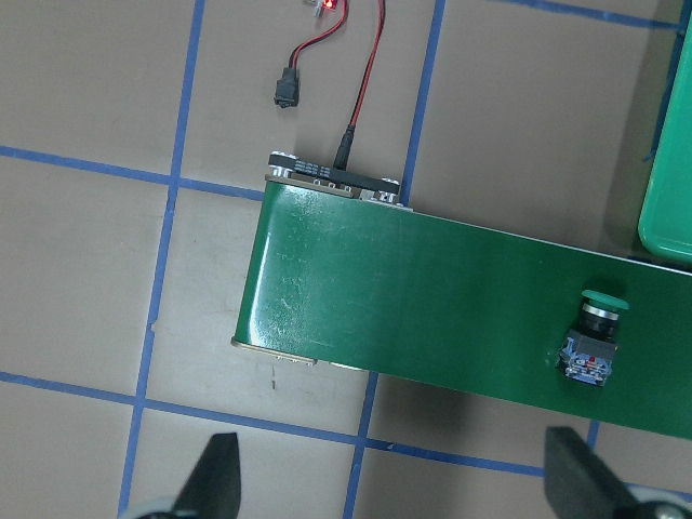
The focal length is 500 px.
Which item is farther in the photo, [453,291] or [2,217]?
[2,217]

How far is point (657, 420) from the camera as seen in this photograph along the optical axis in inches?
17.83

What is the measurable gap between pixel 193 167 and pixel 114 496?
365mm

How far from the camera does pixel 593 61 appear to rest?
50.8 centimetres

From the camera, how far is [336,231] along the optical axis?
1.474ft

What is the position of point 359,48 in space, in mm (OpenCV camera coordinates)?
(11, -217, 510)

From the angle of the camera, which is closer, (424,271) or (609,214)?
(424,271)

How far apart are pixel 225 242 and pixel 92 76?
0.22 metres

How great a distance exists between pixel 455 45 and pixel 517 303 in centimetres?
26.6

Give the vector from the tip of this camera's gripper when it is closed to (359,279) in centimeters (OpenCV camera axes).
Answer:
(-0.3, -4.1, 29.1)

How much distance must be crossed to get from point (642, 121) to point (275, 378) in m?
0.46

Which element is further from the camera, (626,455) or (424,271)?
(626,455)

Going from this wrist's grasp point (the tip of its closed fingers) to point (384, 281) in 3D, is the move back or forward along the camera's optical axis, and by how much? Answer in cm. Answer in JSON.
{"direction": "forward", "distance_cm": 29.1}

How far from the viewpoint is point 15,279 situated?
0.53m

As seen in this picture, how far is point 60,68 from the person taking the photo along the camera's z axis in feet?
1.69

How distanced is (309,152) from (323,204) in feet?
0.31

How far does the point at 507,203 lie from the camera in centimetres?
51.7

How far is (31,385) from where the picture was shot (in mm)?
535

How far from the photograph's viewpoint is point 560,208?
0.52 metres

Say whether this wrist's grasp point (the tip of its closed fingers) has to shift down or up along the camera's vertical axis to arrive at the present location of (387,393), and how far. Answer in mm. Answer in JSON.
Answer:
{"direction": "down", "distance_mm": 81}

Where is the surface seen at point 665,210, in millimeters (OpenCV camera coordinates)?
(324, -52, 512)

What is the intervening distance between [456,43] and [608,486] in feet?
1.58

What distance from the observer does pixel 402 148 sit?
0.52 metres

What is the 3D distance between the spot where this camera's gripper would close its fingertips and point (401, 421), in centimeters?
39.0

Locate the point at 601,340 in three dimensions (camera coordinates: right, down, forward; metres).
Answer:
(0.218, 0.068, 0.432)
